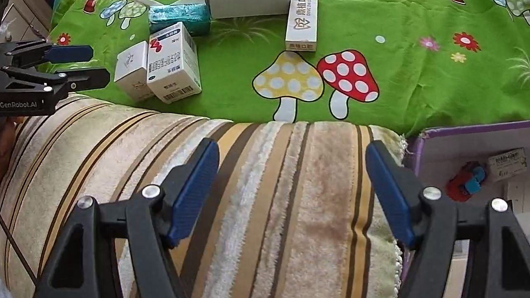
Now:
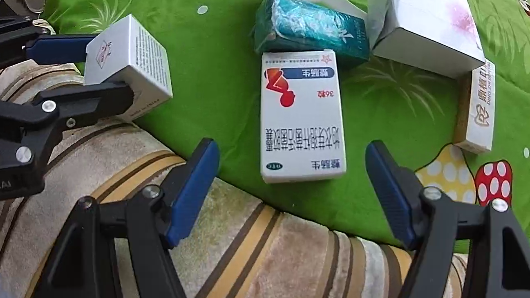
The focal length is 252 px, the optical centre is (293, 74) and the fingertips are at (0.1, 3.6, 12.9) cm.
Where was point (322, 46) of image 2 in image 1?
[176, 22]
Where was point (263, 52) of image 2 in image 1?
[151, 35]
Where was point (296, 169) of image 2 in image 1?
[160, 75]
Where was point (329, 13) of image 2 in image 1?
[182, 6]
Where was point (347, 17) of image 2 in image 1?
[195, 5]
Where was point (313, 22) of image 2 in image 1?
[170, 12]
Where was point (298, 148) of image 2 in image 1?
[162, 66]
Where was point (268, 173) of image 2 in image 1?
[149, 82]
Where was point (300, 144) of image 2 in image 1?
[163, 64]
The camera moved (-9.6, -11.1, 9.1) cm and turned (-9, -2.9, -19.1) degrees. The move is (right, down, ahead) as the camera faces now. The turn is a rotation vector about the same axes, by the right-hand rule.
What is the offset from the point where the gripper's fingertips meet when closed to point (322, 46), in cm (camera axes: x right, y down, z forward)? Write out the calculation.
Same point in image 1: (176, 22)
Lens distortion: too large to triangulate
Depth by eye ≈ 14.0 cm
Right of the camera = (x - centre x) × depth / focal length = (322 - 293) × 14.0 / 252 = 1.6 cm
Down from the camera = (y - centre y) × depth / focal length = (46 - 74) × 14.0 / 252 = -1.6 cm
Offset = (right, down, depth) - fingertips = (1.6, -1.6, 14.0) - (0.1, 3.6, 12.9) = (1.5, -5.2, 1.1) cm
Is that point where the fingertips would close? no
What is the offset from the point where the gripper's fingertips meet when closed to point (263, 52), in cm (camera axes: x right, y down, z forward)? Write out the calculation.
Same point in image 1: (151, 35)
Lens distortion: too large to triangulate
Depth by eye ≈ 14.0 cm
Right of the camera = (x - centre x) × depth / focal length = (263 - 293) × 14.0 / 252 = -1.7 cm
Down from the camera = (y - centre y) × depth / focal length = (52 - 74) × 14.0 / 252 = -1.2 cm
Offset = (right, down, depth) - fingertips = (-1.7, -1.2, 14.0) - (0.1, 3.6, 12.9) = (-1.8, -4.8, 1.1) cm
Is that point where the fingertips would close? no
